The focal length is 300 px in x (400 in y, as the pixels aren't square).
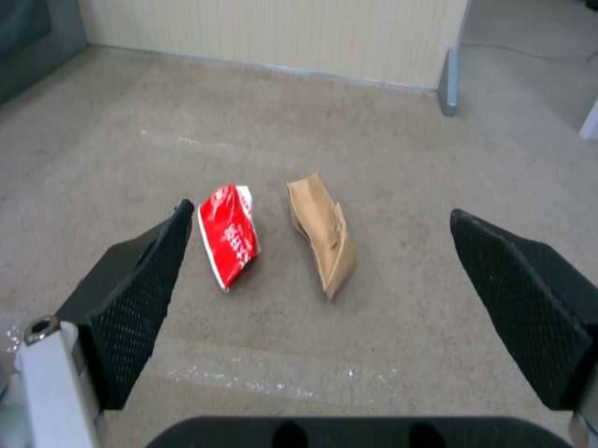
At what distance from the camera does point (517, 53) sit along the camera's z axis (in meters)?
1.396

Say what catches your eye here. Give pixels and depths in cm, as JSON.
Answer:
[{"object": "cup", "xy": [228, 234], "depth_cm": 50.4}, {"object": "bag", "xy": [321, 233], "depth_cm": 52.2}]

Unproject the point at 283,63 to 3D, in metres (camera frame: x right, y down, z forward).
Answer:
(-0.055, -0.413, 1.035)

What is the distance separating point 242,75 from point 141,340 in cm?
101.1

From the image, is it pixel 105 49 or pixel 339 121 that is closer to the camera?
pixel 339 121

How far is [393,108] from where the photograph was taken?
932mm

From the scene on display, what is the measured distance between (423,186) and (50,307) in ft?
2.313

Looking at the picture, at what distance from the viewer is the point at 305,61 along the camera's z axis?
40.42 inches

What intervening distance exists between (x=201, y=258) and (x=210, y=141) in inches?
11.98

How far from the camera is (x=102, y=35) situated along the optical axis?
104.1 centimetres

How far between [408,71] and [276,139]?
20.85 inches

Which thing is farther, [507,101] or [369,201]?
[507,101]

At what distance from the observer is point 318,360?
42.1cm

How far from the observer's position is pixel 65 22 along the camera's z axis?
3.116 ft

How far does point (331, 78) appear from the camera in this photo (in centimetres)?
104.3

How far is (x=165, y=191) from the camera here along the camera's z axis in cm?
61.9

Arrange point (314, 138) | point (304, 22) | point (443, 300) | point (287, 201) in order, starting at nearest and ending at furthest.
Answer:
point (443, 300)
point (287, 201)
point (314, 138)
point (304, 22)

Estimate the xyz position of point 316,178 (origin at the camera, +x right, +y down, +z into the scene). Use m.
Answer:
(0.032, -0.067, 0.590)
